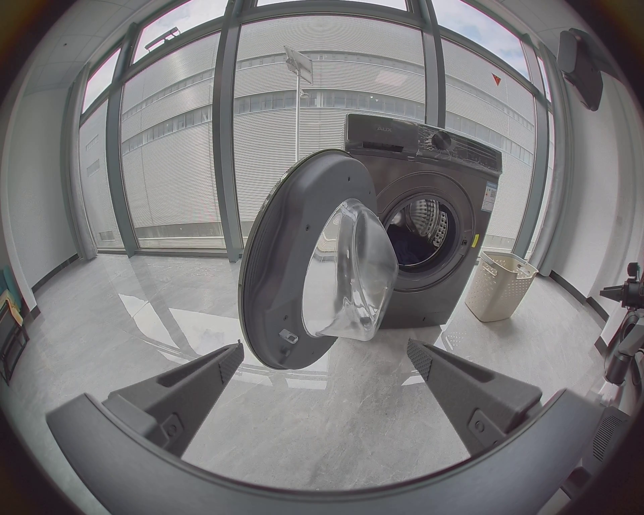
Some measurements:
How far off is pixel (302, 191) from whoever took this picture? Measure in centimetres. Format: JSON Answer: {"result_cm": 18.9}
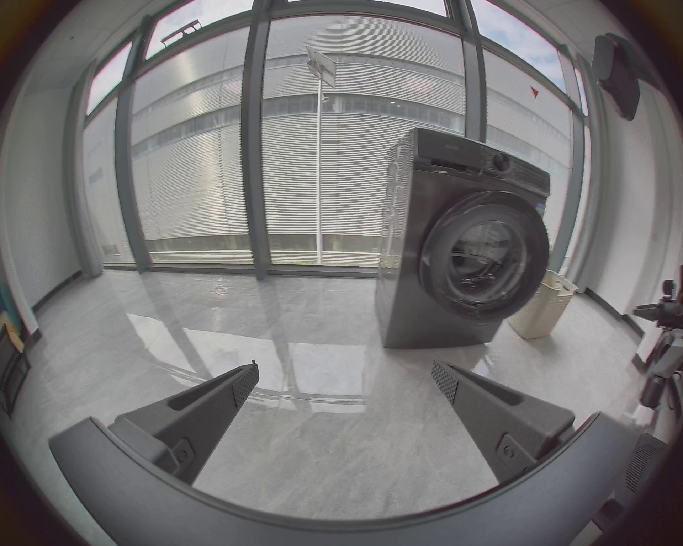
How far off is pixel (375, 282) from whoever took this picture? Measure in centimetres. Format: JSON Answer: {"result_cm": 131.9}
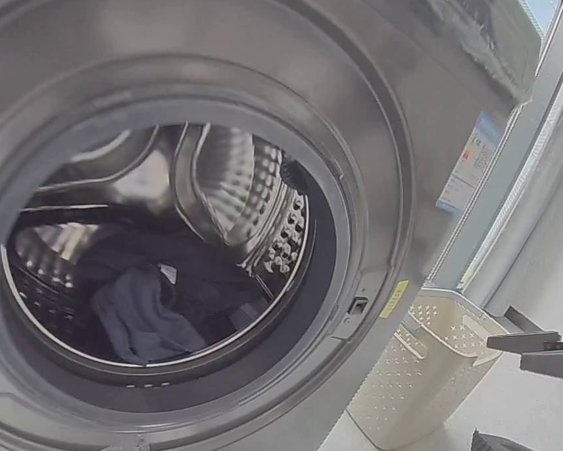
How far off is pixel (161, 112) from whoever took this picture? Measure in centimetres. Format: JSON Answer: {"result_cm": 18.8}
